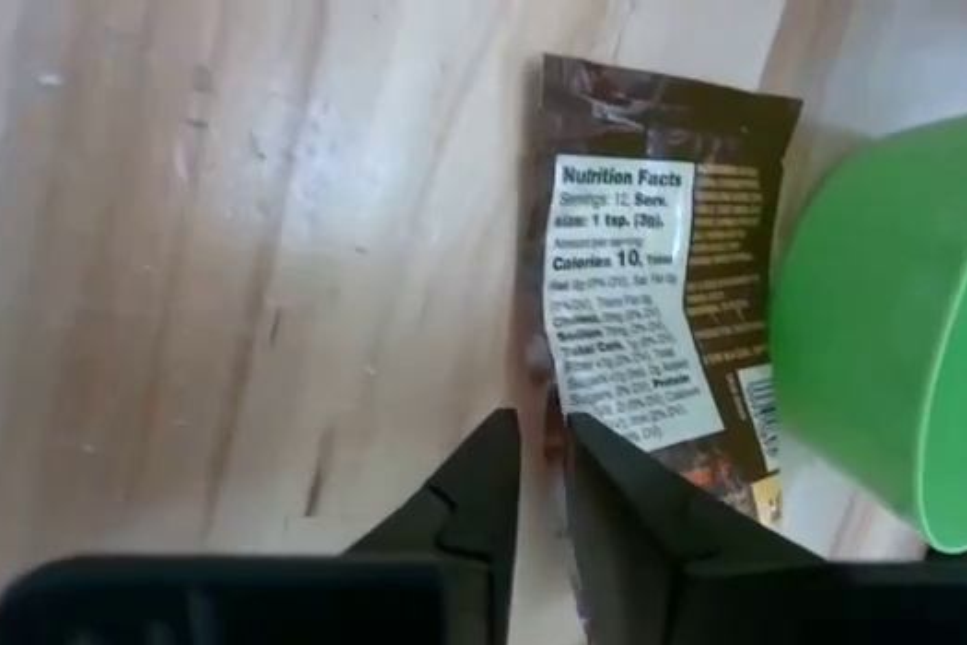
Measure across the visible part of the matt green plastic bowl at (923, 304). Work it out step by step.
Physical span ≈ 9.5 cm
Edge pixels: (923, 128), (923, 533)
Apparent span = 533 - 128 = 405 px
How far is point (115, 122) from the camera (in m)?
0.07
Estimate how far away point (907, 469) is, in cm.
12.3
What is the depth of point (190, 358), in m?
0.09
